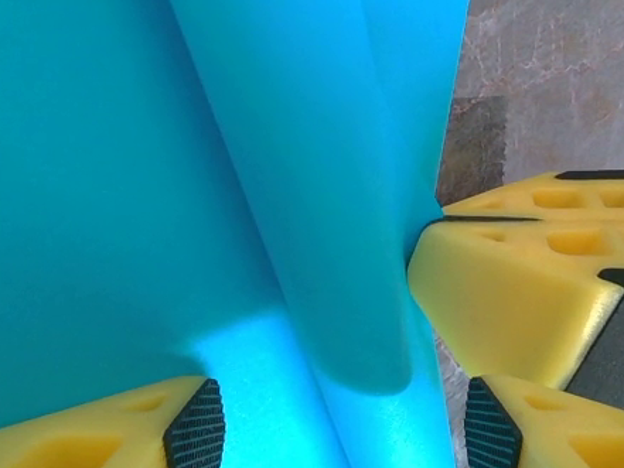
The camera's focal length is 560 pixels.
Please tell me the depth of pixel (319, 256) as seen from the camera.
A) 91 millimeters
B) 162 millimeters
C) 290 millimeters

A)

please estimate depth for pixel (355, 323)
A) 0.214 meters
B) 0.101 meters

B)

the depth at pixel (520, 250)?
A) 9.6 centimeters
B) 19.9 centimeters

A)

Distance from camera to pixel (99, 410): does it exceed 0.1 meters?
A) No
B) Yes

A)

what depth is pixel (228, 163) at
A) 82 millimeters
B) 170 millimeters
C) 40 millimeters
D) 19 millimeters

A)

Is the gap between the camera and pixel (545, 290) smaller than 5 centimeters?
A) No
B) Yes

A)

